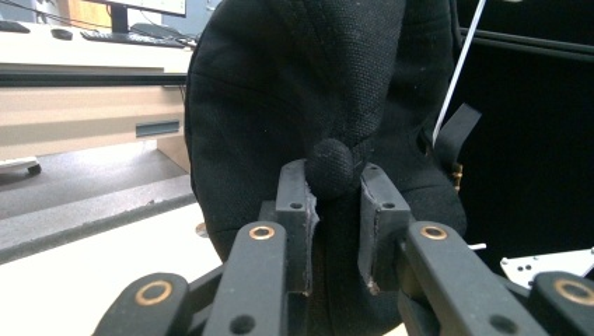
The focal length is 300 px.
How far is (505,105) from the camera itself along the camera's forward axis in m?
1.00

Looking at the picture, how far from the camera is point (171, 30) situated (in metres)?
1.93

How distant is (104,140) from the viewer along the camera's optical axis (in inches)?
51.68

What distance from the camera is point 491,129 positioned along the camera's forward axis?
1.04 metres

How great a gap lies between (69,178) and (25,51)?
2.590 feet

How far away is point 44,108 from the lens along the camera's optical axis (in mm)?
1117

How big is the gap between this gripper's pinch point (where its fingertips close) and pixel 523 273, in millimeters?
304

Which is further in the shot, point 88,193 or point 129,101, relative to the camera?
point 88,193

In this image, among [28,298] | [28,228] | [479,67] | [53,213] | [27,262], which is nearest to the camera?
[28,298]

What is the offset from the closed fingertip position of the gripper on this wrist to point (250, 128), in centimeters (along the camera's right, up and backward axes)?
(-3.3, 2.6, -3.9)

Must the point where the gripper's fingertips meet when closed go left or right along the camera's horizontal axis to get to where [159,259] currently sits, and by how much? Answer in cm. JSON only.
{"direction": "left", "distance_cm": 21.5}

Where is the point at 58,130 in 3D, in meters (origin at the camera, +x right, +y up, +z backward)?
(-0.931, 0.143, -1.179)

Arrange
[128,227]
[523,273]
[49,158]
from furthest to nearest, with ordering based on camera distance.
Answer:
[49,158] → [128,227] → [523,273]

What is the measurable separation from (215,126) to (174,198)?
1550 mm

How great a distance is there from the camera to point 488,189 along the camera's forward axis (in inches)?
42.27

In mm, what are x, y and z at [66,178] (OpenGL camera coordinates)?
(-1183, -57, -1553)

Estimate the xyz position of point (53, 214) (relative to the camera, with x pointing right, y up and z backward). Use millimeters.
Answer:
(-1043, -205, -1297)

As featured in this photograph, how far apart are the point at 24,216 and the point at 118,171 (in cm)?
50.7

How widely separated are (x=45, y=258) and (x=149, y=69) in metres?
0.89

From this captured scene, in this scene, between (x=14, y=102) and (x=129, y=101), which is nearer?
(x=14, y=102)

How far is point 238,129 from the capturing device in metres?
0.15

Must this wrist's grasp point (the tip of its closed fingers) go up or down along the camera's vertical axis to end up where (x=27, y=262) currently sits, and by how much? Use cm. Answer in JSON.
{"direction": "down", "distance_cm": 12.2}

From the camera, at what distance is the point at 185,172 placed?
1829 millimetres

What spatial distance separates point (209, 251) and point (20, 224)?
1.21 meters

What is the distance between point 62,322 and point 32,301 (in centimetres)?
5.3

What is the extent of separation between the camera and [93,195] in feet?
4.81

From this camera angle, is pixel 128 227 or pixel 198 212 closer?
pixel 128 227
